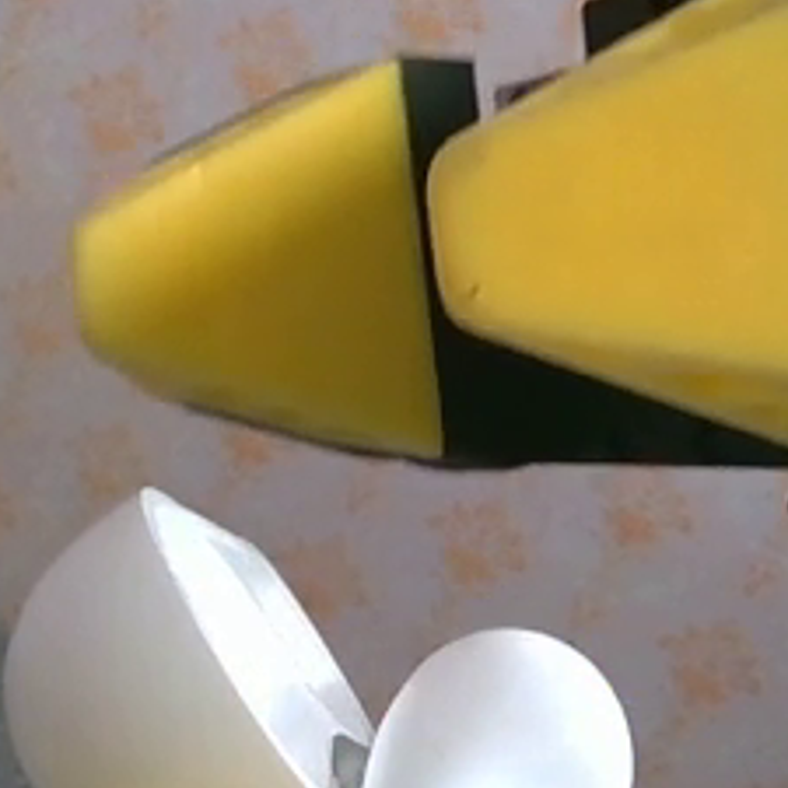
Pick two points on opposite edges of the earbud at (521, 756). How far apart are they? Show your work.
True size ~ 1.4 cm
Edges: (372, 756), (632, 756)
Size in the image = 632 - 372 = 260 px
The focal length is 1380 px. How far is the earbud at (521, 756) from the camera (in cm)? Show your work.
Distance = focal length * true size / size in the image = 1380 * 1.4 / 260 = 7.4 cm
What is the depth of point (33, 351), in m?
0.788
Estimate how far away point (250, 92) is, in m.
0.735
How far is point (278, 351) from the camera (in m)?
0.180
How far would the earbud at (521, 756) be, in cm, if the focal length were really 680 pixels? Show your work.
Distance = focal length * true size / size in the image = 680 * 1.4 / 260 = 3.7 cm
